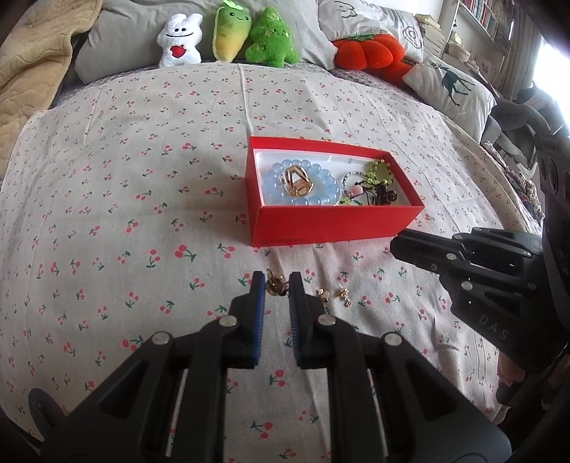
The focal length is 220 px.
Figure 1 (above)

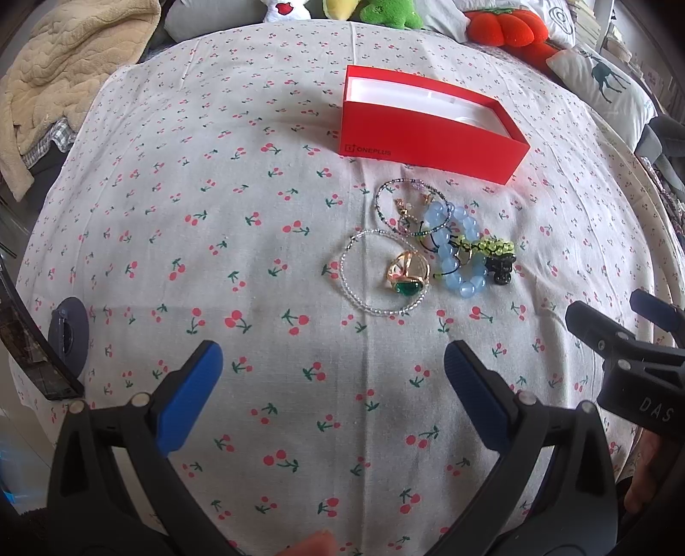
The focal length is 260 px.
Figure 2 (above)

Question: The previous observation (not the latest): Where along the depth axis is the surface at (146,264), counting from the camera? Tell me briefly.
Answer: That's 6.2 inches.

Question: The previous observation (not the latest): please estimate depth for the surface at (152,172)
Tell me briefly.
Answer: 8.7 inches, roughly.

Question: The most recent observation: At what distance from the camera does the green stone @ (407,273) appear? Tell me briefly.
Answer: The green stone @ (407,273) sits about 6.5 inches away.

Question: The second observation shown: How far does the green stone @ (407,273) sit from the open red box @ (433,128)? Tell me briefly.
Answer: roughly 4.8 inches

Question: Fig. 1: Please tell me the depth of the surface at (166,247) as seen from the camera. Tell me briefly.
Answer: The surface at (166,247) sits about 6.7 inches away.

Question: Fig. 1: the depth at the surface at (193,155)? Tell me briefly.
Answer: 9.5 inches.

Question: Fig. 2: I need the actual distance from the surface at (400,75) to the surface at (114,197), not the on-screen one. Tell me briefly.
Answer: Around 12.7 inches.

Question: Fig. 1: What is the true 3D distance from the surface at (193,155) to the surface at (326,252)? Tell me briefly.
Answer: That's roughly 7.4 inches.

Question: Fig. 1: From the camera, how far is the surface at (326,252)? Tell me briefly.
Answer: Somewhere near 8.1 inches.

